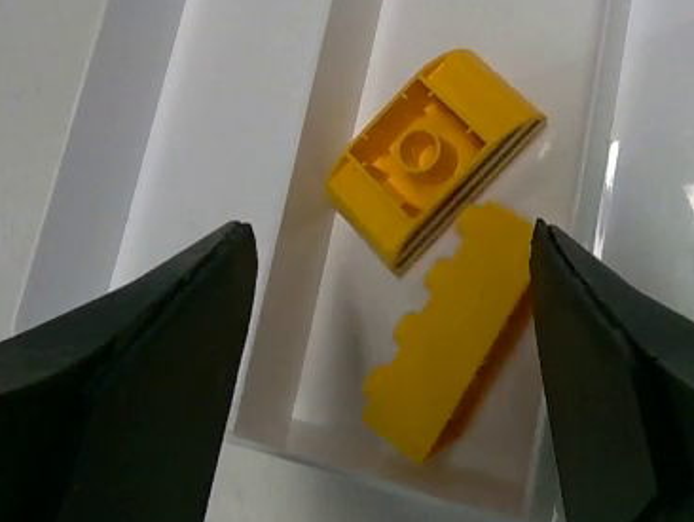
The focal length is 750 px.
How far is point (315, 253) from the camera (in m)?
0.23
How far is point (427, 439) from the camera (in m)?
0.18
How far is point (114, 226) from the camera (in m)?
0.26
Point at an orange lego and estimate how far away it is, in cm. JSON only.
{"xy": [420, 162], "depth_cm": 20.9}
